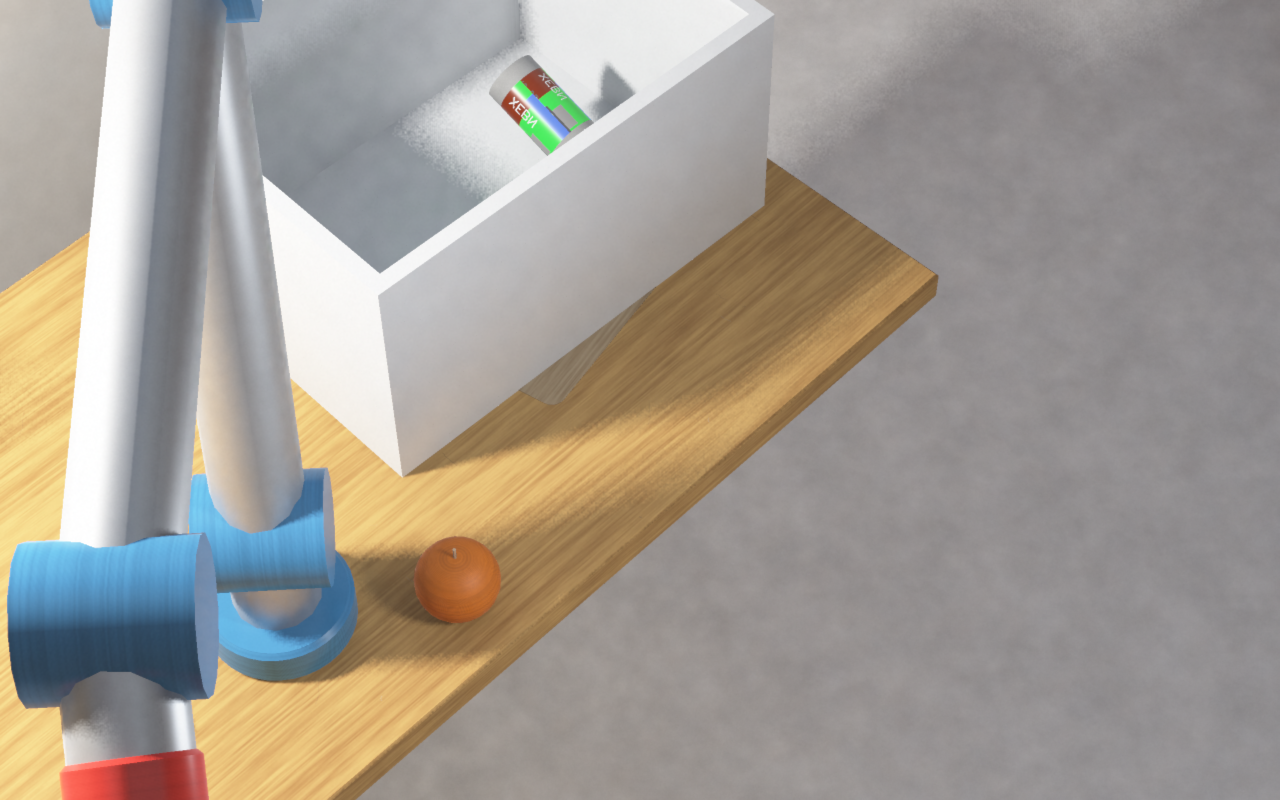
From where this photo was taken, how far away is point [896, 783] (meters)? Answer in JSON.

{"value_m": 2.53}

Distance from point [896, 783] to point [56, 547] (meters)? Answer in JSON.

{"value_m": 1.42}

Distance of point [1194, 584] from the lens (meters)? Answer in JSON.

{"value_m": 2.68}

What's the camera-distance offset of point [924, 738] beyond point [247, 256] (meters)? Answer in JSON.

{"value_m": 0.98}

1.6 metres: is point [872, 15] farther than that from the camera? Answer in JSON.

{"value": true}

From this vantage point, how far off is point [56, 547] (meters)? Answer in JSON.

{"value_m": 1.27}

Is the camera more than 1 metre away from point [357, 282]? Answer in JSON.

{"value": true}

